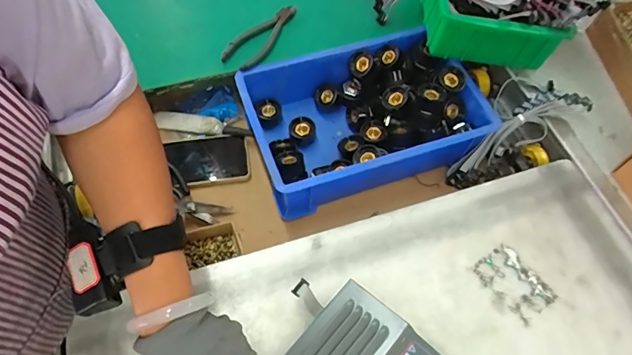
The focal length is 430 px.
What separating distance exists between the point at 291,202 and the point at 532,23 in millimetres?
385

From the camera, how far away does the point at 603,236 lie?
49.6 centimetres

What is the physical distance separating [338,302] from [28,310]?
25.8 centimetres

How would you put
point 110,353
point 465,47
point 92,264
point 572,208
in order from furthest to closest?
1. point 465,47
2. point 572,208
3. point 110,353
4. point 92,264

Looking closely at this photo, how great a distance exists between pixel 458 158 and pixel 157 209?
40.1 centimetres

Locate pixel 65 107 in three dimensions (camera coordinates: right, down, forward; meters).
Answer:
(-0.175, -0.049, 0.301)

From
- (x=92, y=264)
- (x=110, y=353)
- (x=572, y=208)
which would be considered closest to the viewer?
(x=92, y=264)

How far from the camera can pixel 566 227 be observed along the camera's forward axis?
49.5 centimetres

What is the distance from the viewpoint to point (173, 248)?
33.8cm

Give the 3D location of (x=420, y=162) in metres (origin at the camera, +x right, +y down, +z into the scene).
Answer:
(0.134, -0.019, 0.550)

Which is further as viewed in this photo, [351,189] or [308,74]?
[308,74]

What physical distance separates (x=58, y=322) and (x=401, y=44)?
52.5cm

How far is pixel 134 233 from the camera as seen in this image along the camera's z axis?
1.073 ft

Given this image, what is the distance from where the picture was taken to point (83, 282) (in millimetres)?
341

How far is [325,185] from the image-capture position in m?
0.51

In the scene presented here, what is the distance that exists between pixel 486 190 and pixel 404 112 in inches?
5.77

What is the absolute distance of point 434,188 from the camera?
0.59 m

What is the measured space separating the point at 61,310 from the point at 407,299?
330mm

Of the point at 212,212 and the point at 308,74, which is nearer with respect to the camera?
the point at 212,212

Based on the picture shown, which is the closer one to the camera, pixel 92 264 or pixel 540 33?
pixel 92 264

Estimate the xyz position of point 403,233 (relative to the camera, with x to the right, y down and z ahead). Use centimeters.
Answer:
(9.9, 6.4, 48.5)

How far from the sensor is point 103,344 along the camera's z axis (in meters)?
0.41

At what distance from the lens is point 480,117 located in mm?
574
